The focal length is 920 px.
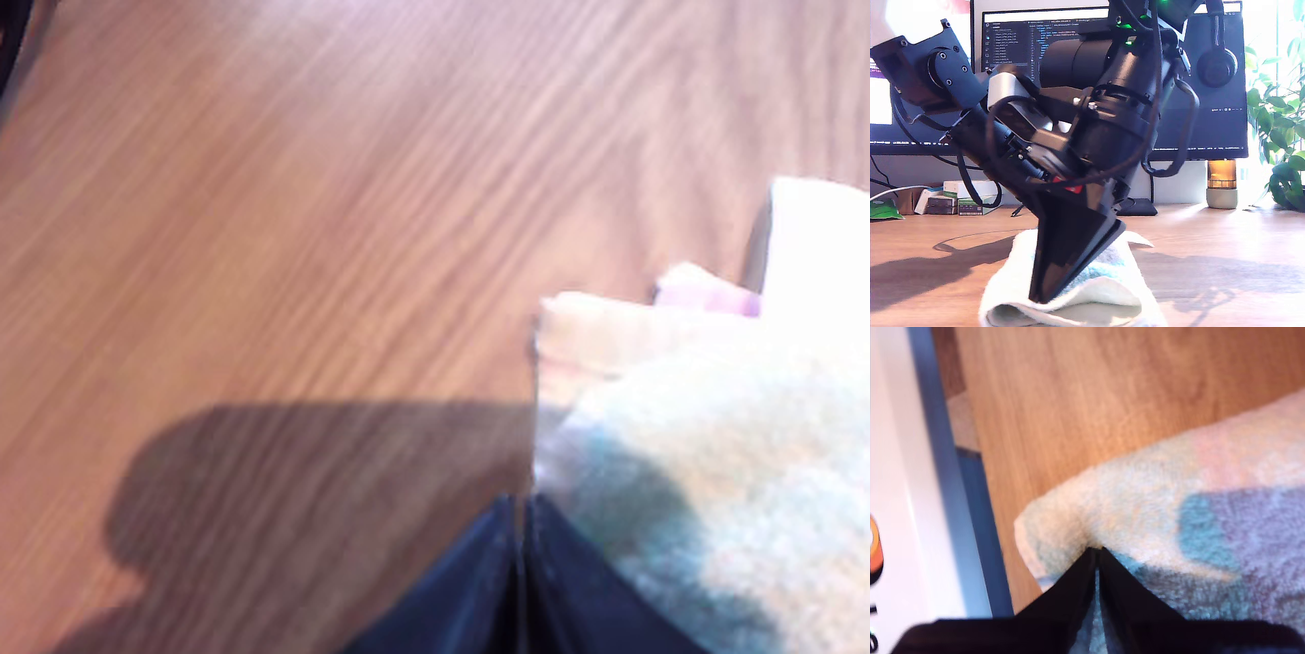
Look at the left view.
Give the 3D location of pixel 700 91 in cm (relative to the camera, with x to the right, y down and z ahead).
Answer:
(5.4, -4.8, 18.4)

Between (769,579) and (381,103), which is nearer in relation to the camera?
(769,579)

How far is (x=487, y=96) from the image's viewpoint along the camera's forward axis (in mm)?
194

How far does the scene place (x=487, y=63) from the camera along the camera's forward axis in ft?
0.650

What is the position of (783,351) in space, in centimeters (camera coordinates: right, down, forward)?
(5.2, 0.4, 13.4)

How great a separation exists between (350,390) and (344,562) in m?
0.031

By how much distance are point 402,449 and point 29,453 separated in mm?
71

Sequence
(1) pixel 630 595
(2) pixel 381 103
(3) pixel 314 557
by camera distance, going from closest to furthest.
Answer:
(1) pixel 630 595
(3) pixel 314 557
(2) pixel 381 103

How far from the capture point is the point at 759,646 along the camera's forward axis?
11.3 centimetres

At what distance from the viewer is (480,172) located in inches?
7.31

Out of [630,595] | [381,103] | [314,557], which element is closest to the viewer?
[630,595]

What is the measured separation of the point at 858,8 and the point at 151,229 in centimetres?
15.3

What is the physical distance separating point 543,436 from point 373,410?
3.3cm

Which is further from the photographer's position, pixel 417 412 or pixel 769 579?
pixel 417 412

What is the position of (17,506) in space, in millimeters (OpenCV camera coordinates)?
(-75, 32, 171)

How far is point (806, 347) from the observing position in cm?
13.4

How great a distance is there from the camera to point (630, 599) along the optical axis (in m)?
0.098

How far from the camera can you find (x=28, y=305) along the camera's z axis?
0.192 m

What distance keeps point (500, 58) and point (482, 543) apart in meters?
0.120

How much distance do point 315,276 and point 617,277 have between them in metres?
0.058

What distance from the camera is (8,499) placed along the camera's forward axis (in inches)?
6.79

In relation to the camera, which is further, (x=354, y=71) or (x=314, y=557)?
(x=354, y=71)

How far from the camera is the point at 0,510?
172 mm
